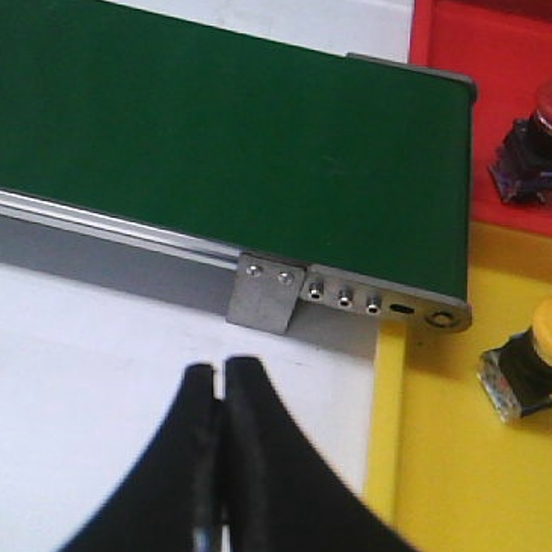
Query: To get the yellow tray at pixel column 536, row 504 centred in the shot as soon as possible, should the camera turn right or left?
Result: Right
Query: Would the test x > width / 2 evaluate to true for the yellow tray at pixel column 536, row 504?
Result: Yes
